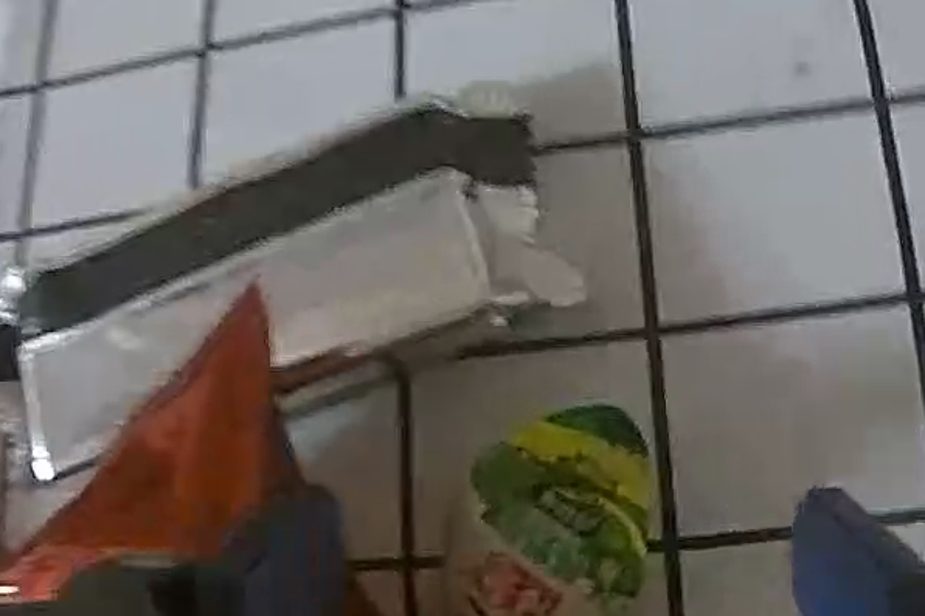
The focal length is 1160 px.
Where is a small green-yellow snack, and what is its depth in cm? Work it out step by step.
Location: (554, 512)
Opposite edges: (450, 538), (647, 538)
Apparent size = 647 - 450 = 197 px
True size ~ 3.3 cm
Distance = focal length * true size / apparent size = 1160 * 3.3 / 197 = 19.4 cm
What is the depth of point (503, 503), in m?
0.186
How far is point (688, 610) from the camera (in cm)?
19.0
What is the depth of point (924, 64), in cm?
21.3
